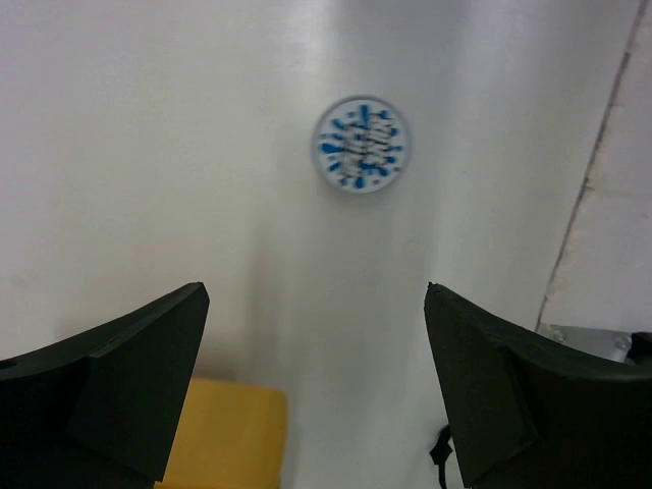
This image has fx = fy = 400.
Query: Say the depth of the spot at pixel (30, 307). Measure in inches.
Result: 14.4
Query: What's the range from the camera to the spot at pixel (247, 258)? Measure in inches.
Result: 13.8
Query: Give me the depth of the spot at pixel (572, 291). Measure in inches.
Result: 13.9
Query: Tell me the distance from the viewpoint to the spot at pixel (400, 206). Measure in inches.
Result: 13.1
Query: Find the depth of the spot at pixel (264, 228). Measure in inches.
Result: 13.4
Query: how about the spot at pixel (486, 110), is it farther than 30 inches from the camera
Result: nope
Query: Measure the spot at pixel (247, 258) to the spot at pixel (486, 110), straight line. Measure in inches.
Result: 9.1
